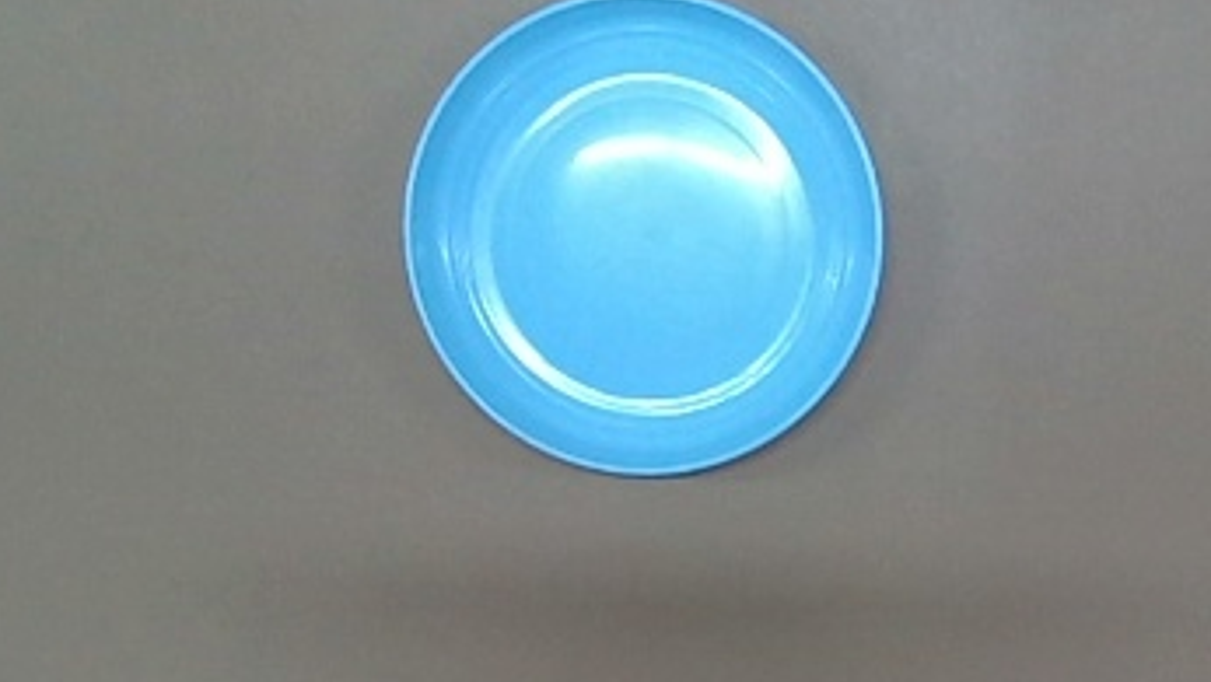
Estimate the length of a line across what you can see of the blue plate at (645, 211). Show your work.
Real size: about 19.5 cm
Opposite edges: (407, 232), (880, 232)
Apparent size = 880 - 407 = 473 px
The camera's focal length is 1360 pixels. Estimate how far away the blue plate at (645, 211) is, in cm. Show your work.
Depth = focal length * real size / apparent size = 1360 * 19.5 / 473 = 56.1 cm
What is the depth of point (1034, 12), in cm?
56.7
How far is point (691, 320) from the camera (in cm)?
58.0
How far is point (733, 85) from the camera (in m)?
0.563
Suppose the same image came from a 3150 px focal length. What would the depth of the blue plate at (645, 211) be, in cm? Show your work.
Depth = focal length * real size / apparent size = 3150 * 19.5 / 473 = 129.9 cm
